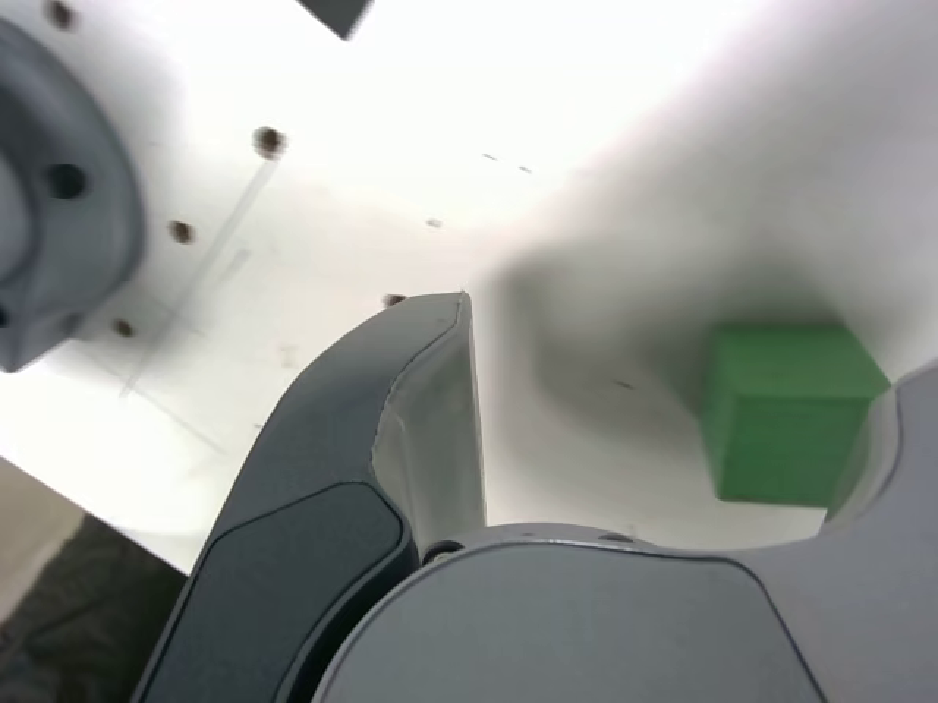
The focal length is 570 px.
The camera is 173 mm above the work surface.
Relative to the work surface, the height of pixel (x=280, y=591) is 137 mm.
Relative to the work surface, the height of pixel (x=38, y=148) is 18 mm.
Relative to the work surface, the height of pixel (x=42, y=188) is 20 mm.
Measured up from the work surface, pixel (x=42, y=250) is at 23 mm.
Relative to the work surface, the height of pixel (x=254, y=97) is 0 mm.
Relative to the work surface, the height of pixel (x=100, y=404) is 0 mm.
